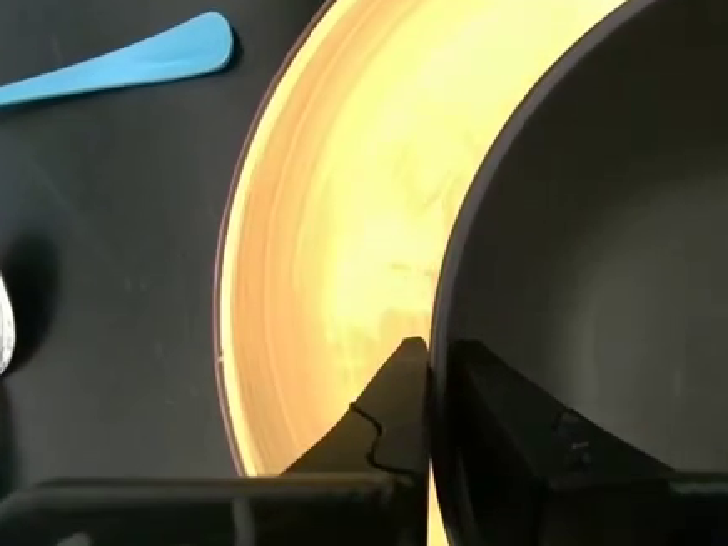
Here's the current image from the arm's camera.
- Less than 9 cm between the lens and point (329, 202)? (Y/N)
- N
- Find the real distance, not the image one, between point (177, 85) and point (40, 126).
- My estimate is 4.6 cm.
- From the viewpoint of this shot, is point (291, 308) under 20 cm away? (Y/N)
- Y
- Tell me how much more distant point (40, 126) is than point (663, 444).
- Depth difference is 4.5 cm.
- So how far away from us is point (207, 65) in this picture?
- Roughly 15.5 cm.
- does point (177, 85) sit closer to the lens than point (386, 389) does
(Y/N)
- N
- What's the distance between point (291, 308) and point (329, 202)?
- Around 2.9 cm, point to point.
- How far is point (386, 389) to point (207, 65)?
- Around 11.6 cm, point to point.
